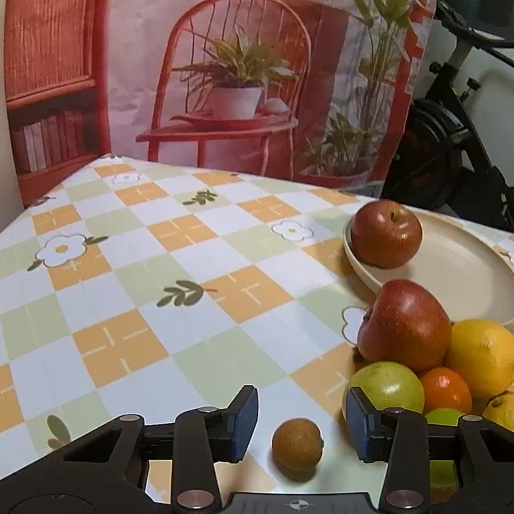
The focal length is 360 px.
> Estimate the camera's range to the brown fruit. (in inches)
6.7 inches
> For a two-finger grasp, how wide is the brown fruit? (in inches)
1.0 inches
